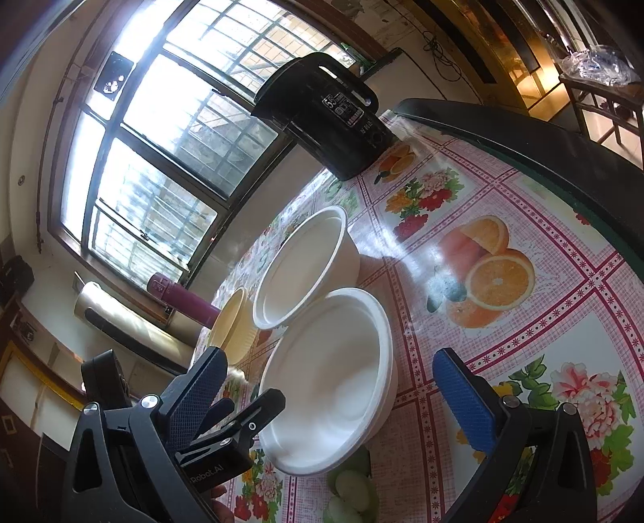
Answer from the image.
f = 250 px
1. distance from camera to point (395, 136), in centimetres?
Its depth is about 39.8 cm.
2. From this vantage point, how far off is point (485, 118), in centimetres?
Looks like 20.7 cm.
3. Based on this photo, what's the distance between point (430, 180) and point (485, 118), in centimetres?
The distance is about 11.9 cm.
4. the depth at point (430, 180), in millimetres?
Depth: 243 mm.
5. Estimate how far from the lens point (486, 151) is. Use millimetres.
It's 192 mm away.
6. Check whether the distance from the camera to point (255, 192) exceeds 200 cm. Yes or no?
no
